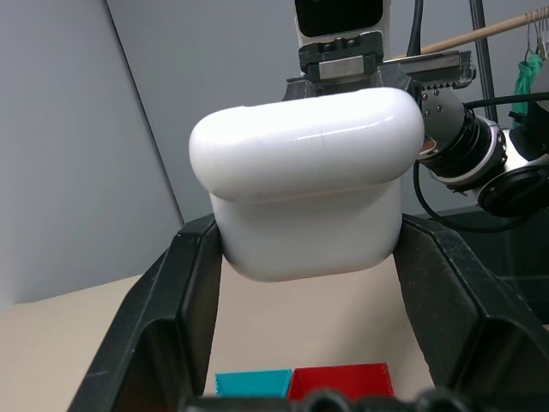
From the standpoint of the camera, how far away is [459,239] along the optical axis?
0.243ft

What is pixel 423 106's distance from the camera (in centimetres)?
25.5

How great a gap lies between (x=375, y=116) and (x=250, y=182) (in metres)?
0.029

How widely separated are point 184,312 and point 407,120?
2.29 inches

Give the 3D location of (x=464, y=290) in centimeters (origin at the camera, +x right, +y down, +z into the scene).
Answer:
(3.5, 1.5, 6.2)

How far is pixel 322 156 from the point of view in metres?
0.070

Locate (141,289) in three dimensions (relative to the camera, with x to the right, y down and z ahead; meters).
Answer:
(-0.026, 0.016, 0.065)

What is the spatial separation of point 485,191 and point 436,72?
182 mm

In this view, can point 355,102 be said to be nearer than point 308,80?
Yes

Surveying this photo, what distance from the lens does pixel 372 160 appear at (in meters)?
0.070

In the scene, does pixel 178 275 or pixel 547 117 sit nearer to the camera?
pixel 178 275

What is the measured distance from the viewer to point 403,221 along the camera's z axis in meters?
0.090

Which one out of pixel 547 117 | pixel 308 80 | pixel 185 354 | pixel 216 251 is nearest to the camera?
pixel 185 354

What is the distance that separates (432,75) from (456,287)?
0.430ft

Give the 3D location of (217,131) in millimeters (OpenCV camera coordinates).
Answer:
(-12, -16, 72)

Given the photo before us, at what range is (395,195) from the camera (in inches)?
3.33

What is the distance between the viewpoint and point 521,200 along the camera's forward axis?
0.285 meters

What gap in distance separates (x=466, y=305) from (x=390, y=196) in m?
0.031

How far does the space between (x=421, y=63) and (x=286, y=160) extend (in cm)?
12.6

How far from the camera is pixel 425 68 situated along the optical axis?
0.160 metres

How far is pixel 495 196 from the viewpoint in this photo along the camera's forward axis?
0.952 feet

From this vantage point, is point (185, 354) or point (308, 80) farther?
point (308, 80)

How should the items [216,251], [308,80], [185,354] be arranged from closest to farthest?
1. [185,354]
2. [216,251]
3. [308,80]
